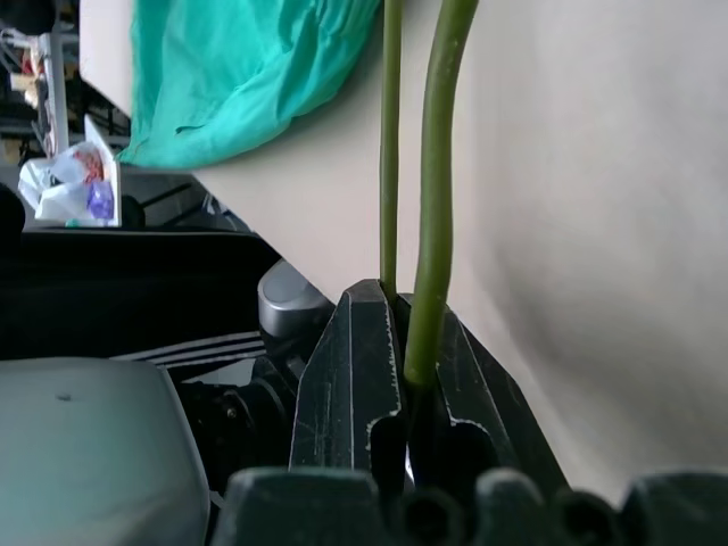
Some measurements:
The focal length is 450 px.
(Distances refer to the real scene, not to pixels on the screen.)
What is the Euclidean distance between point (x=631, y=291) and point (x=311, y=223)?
roughly 11.3 cm
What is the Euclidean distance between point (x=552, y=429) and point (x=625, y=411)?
roughly 1.8 cm
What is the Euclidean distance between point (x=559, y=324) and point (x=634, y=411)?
roughly 2.1 cm
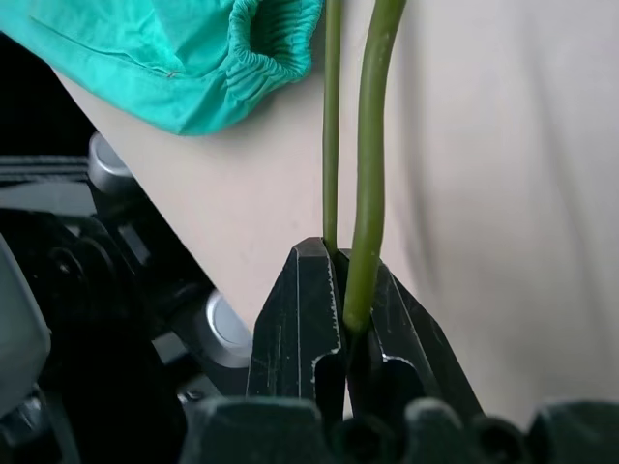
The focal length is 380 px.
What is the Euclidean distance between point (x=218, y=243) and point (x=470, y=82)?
roughly 12.1 cm
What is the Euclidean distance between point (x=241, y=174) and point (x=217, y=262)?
roughly 4.5 cm
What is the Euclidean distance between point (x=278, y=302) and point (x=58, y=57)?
roughly 22.3 cm
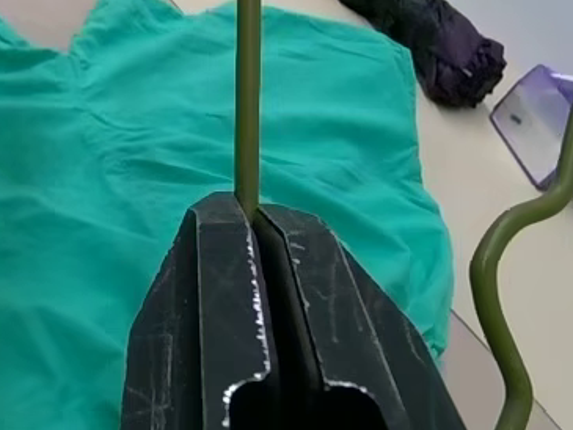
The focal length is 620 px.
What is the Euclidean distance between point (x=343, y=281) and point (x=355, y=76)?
roughly 37.9 cm
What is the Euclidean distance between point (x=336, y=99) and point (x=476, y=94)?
roughly 18.1 cm
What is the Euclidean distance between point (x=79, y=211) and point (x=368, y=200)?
roughly 18.5 cm
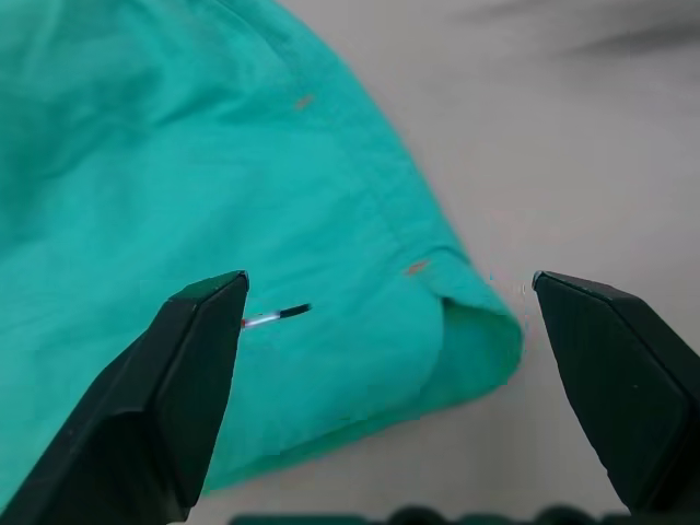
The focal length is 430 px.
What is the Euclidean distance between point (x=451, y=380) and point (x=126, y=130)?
roughly 18.4 cm
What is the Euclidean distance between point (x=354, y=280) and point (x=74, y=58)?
roughly 17.5 cm
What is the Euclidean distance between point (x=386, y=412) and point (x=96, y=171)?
roughly 16.3 cm
